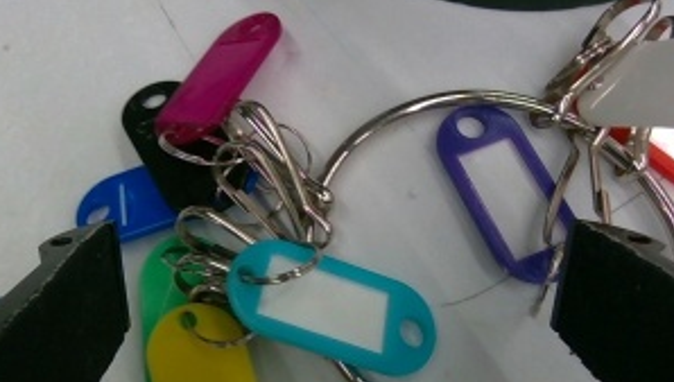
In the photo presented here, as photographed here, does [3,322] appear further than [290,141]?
No

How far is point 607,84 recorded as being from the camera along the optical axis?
0.412ft

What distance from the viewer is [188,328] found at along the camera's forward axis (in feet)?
0.335

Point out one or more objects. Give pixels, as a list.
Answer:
- big metal ring (487, 281)

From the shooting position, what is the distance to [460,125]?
0.433 feet

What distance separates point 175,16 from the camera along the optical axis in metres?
0.144

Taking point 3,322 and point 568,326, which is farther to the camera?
point 568,326

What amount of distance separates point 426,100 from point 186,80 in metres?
0.062

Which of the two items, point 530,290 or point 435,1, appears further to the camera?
point 435,1

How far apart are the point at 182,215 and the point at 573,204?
0.309ft

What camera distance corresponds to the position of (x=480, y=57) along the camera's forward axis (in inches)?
5.47

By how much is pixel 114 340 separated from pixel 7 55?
0.107 m

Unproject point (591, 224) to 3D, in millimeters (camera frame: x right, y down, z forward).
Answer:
(43, 6, 87)

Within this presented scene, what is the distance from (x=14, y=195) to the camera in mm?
125

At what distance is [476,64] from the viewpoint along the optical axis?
0.138 metres

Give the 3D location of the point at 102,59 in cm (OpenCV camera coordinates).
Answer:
(-6.8, -3.8, 14.0)

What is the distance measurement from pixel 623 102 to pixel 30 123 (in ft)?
0.501

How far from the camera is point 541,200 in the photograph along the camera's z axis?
0.408 ft
